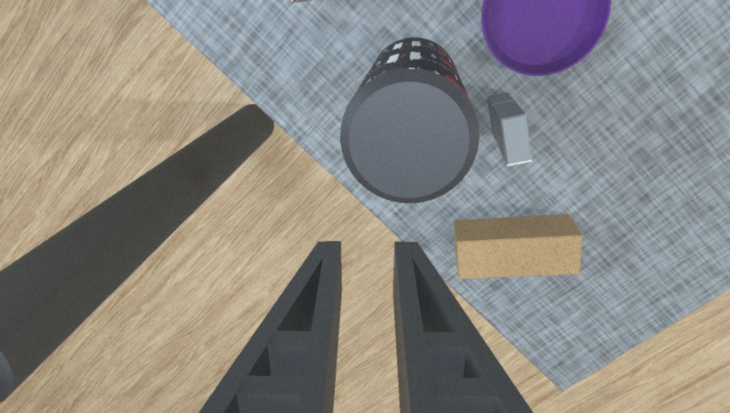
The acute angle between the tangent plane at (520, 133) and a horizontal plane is 0°.
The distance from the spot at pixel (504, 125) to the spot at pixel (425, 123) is 8.7 cm.
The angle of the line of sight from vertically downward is 24°.
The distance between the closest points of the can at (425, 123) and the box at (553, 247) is 7.0 cm.
